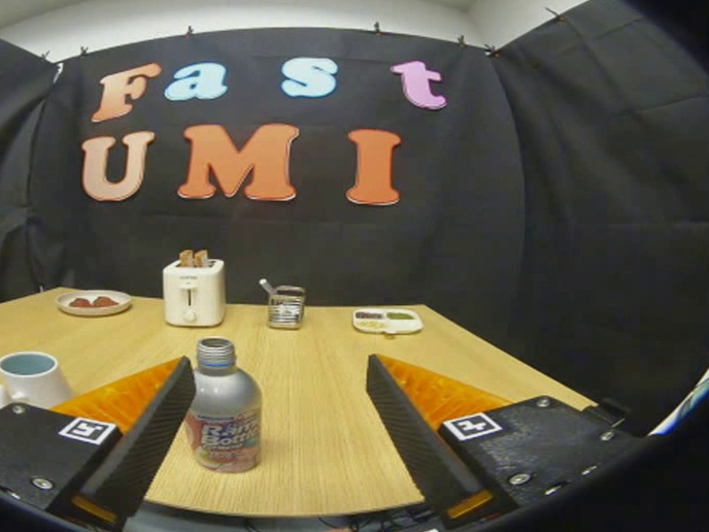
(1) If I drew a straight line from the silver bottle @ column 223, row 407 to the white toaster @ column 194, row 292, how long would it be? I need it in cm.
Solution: 57.1
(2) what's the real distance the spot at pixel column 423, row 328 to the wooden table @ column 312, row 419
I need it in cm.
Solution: 49.2
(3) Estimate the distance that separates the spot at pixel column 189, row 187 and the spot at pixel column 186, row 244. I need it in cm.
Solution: 21.8
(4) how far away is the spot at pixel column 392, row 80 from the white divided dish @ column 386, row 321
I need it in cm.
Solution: 90.8
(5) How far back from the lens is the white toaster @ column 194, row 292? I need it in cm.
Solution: 72.4
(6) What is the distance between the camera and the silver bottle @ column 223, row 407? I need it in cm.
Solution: 23.0
